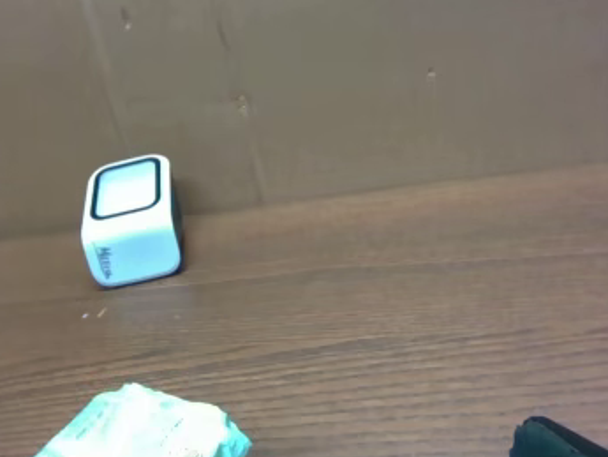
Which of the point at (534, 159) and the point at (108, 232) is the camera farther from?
point at (534, 159)
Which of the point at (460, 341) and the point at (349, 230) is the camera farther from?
point at (349, 230)
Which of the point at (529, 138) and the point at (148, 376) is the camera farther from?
point at (529, 138)
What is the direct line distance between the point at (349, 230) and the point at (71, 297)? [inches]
11.0
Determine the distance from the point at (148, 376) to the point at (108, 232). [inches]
6.5
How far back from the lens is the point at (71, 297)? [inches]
21.2
